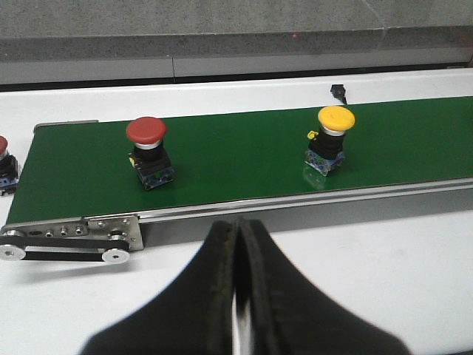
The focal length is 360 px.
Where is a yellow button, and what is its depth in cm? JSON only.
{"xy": [334, 117], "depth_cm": 37.8}
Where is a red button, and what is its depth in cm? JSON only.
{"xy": [145, 129], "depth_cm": 36.3}
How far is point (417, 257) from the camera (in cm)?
42.8
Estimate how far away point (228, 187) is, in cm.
40.3
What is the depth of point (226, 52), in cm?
62.0
